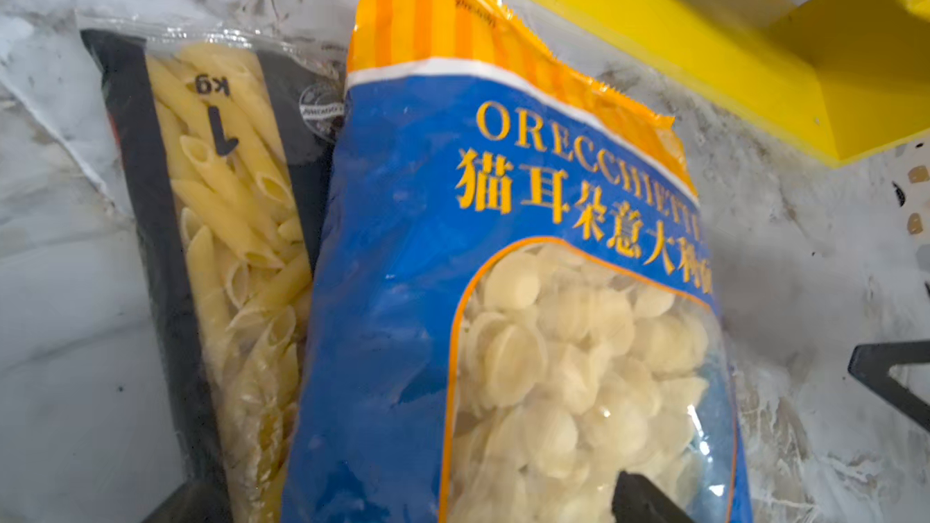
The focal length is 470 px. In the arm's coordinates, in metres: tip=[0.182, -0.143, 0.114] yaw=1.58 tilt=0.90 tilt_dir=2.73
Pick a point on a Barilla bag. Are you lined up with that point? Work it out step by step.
Barilla bag: pixel (519, 367)
Spot straight below the gripper: (398, 510)
Error right in the picture ≈ 0.036 m
Error up in the picture ≈ 0.030 m
Picture right, in the arm's axes = (cos(yaw), sin(yaw)) = (cos(1.58), sin(1.58)) = (-0.009, 1.000)
Picture up, in the arm's axes = (-sin(yaw), cos(yaw)) = (-1.000, -0.009)
Move = error right * picture right + error up * picture up = 0.036 * (-0.009, 1.000) + 0.030 * (-1.000, -0.009) = (-0.030, 0.036) m
New position = tip + move = (0.182, -0.143) + (-0.030, 0.036) = (0.152, -0.107) m
Length of the move = sqrt((-0.030)^2 + 0.036^2) = 0.047 m
Lined up (within 0.02 m)? 0.047 >= 0.02, so no
